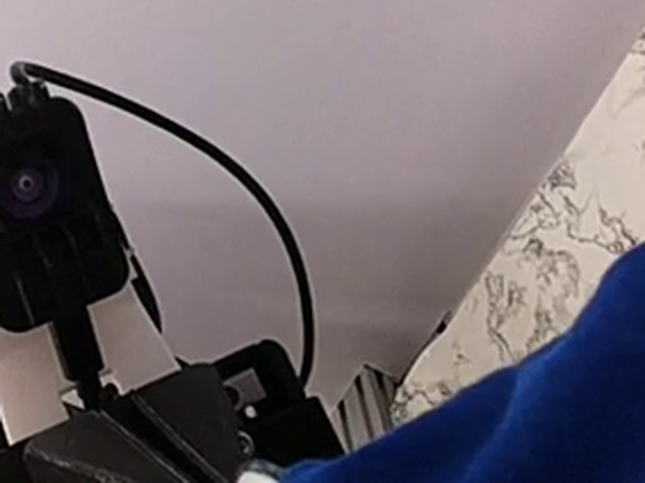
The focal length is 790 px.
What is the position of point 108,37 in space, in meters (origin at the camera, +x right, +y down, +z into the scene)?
(-0.162, -0.152, 0.564)

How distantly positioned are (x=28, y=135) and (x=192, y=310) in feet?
1.641

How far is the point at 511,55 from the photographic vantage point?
1.964 feet

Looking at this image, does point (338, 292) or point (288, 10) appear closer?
point (288, 10)

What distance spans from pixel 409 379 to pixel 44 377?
1.472 ft

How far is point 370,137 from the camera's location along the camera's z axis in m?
0.614

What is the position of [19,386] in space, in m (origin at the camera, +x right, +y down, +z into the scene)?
(-0.077, 0.036, 0.188)

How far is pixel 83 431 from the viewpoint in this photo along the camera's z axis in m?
0.158

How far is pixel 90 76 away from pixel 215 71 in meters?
0.097

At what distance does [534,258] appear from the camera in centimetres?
52.3

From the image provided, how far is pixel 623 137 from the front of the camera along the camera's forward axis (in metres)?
0.484

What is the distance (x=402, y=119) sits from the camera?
2.003ft

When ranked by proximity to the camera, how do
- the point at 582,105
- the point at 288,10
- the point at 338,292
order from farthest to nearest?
the point at 338,292
the point at 582,105
the point at 288,10

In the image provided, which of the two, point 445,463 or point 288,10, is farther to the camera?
point 288,10

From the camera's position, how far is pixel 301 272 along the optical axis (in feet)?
2.136

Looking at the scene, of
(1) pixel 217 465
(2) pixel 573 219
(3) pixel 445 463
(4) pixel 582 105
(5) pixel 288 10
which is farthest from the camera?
(4) pixel 582 105

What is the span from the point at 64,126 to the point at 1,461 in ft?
0.254

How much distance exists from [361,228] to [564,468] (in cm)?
56.2

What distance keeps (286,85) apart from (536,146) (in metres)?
0.211

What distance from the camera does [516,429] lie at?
0.083 metres

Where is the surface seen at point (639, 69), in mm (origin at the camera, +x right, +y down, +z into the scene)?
(216, -119, 500)

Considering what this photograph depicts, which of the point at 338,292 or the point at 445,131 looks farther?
the point at 338,292

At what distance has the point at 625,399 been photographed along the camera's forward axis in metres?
0.083
